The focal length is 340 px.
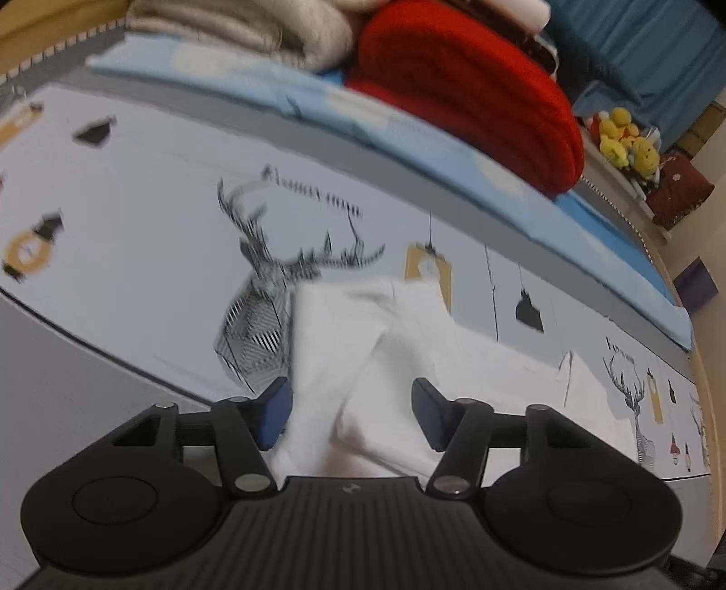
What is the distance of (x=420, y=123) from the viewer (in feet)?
1.84

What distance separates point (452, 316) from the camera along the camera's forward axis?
0.36m

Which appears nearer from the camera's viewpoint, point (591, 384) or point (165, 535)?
point (165, 535)

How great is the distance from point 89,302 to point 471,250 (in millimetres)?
441

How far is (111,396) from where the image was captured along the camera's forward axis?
0.18 m

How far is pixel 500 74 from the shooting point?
0.47m

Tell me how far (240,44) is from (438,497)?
730mm

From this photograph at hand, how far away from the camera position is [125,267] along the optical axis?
236mm

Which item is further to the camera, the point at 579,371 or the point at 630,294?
the point at 630,294

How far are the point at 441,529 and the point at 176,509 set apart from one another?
4.8 cm

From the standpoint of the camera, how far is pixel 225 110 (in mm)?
404

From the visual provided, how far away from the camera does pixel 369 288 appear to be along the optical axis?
29.2 cm

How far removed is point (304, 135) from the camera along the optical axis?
434 mm

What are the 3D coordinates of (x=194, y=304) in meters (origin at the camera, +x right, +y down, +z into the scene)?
(-0.127, 0.001, 0.248)

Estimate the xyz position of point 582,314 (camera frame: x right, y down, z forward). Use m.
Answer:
(0.395, 0.019, 0.489)

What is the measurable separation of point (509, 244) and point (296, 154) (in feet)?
1.15

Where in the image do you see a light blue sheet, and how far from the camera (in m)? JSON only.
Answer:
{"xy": [409, 136], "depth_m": 0.518}

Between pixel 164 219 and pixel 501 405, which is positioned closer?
pixel 164 219

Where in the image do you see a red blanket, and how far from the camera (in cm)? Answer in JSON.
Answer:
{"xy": [477, 100], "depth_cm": 54.3}
